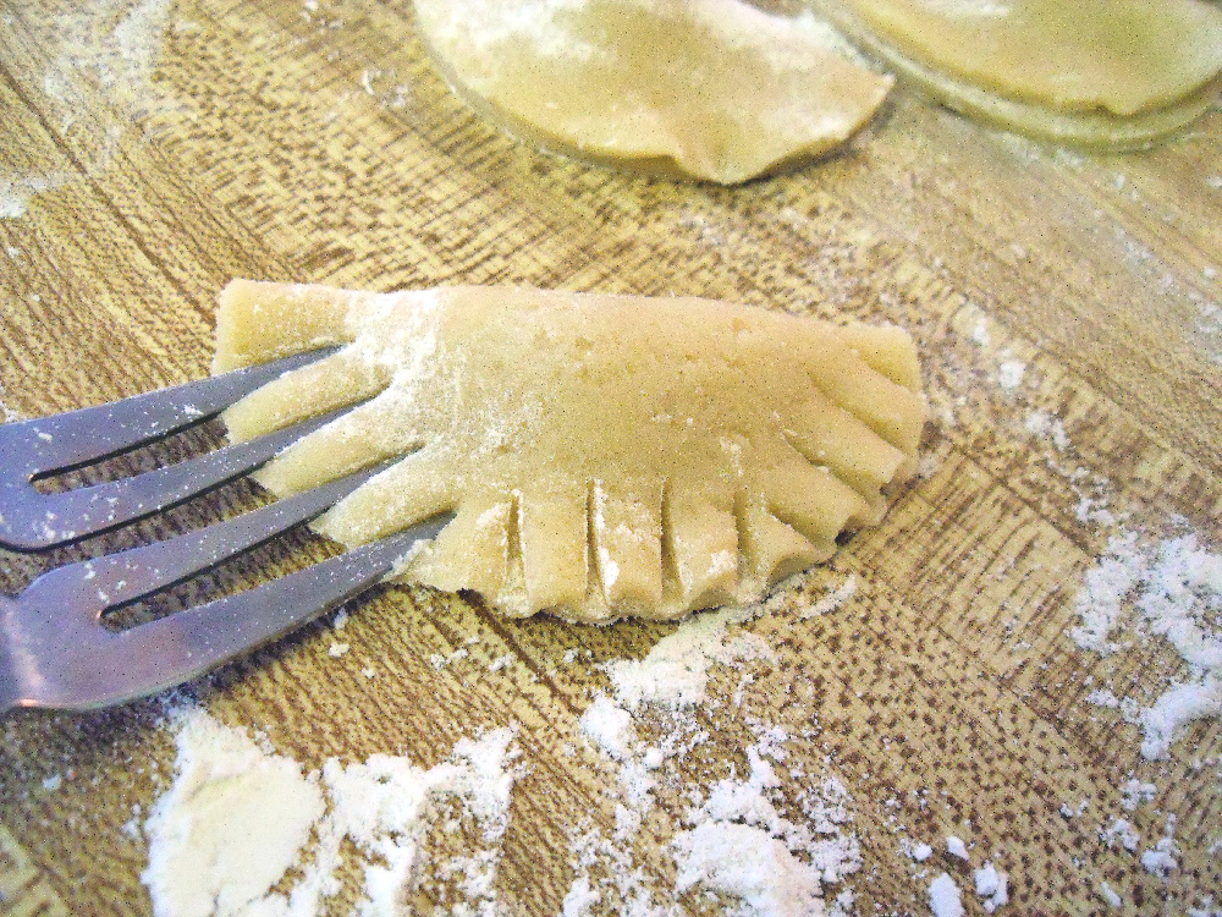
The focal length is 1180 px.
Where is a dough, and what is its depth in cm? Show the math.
Location: (585, 437)
Opposite edges: (238, 402), (913, 466)
Size in pixels = √((913 - 238)² + (466 - 402)²) = 678 px
Real size ≈ 7.2 cm
Distance from the camera = focal length × real size / size in pixels = 1180 × 7.2 / 678 = 12.5 cm
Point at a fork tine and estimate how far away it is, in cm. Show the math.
Location: (220, 627)
Opposite edges: (15, 704), (444, 521)
Size in pixels = √((444 - 15)² + (704 - 521)²) = 466 px
Real size ≈ 4.6 cm
Distance from the camera = focal length × real size / size in pixels = 1180 × 4.6 / 466 = 11.6 cm
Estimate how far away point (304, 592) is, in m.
0.120
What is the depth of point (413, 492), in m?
0.122
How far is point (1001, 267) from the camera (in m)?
0.152
